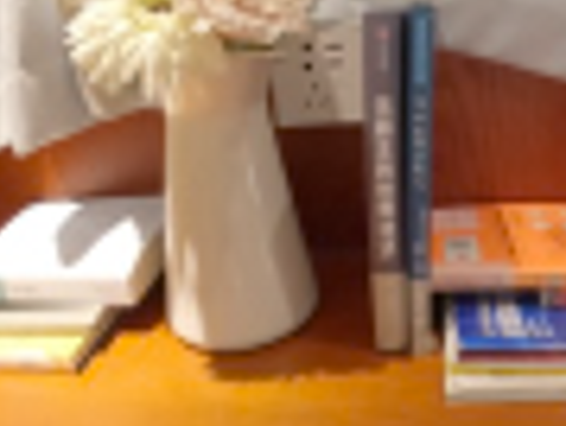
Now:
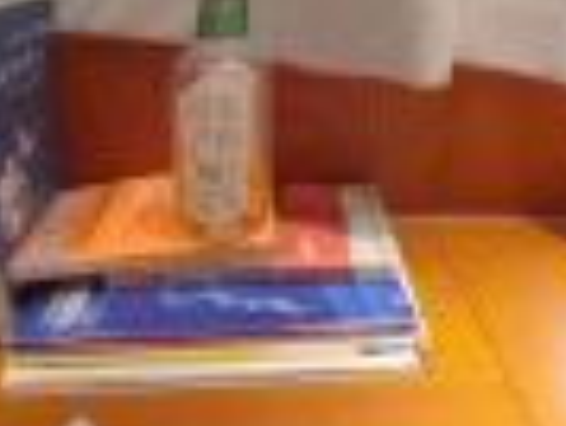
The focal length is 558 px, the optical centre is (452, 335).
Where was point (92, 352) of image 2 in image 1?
[559, 361]
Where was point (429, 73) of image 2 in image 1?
out of view
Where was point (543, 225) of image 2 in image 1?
out of view
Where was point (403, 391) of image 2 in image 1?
out of view
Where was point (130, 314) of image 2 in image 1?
out of view
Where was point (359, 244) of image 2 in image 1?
out of view
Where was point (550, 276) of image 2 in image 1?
out of view
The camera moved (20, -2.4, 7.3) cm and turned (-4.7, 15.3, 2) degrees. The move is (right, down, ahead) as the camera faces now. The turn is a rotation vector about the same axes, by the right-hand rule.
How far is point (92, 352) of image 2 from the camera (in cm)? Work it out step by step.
Same point in image 1: (559, 361)
Lens distortion: too large to triangulate
Depth ≈ 30.2 cm
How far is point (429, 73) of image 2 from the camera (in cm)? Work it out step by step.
Same point in image 1: out of view, so can't triangulate
Depth ≈ 33.1 cm
